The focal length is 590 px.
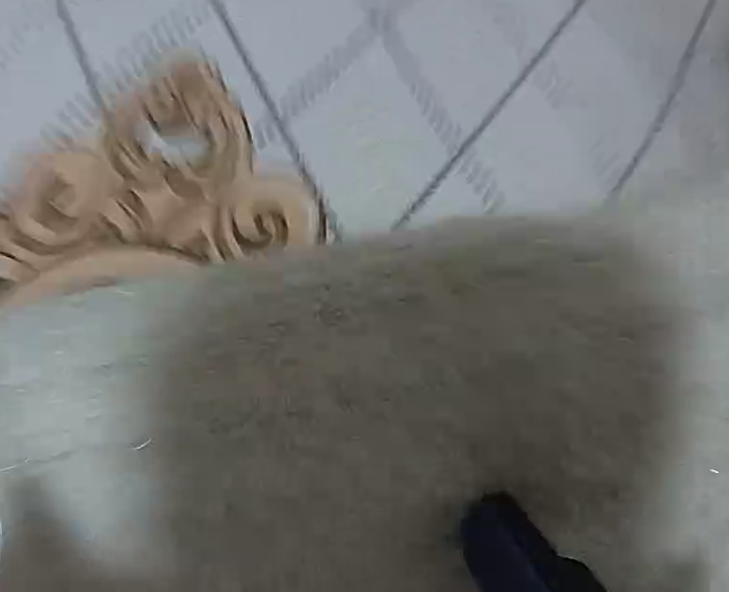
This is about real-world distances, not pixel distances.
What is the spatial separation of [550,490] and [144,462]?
92 mm

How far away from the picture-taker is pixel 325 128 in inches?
6.02

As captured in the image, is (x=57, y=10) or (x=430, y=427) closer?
(x=430, y=427)

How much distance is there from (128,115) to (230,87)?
30 millimetres

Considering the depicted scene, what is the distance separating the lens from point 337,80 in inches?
6.21

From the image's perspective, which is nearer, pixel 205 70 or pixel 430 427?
pixel 430 427

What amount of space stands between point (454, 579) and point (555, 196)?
4.06 inches

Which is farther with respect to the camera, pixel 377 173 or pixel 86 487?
pixel 377 173

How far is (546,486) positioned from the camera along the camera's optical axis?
12.2 centimetres

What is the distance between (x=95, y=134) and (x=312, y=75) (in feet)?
0.21

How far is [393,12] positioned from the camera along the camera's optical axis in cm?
16.9

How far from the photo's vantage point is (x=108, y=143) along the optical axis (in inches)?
5.69

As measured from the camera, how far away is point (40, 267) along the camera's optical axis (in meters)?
0.13

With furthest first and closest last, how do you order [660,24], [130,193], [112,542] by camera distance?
[660,24], [130,193], [112,542]

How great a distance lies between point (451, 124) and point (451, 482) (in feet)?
0.31

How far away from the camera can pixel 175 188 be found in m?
0.14

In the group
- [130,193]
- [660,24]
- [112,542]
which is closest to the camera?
[112,542]

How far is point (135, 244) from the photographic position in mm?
137

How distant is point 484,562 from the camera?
10.5cm

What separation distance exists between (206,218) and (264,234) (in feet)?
0.05

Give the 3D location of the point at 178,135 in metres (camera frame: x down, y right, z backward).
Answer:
(-0.044, -0.049, -0.147)

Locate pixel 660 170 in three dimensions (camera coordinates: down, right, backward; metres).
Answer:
(-0.040, 0.097, -0.166)

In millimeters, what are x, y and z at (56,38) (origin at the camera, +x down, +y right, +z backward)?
(-85, -93, -153)
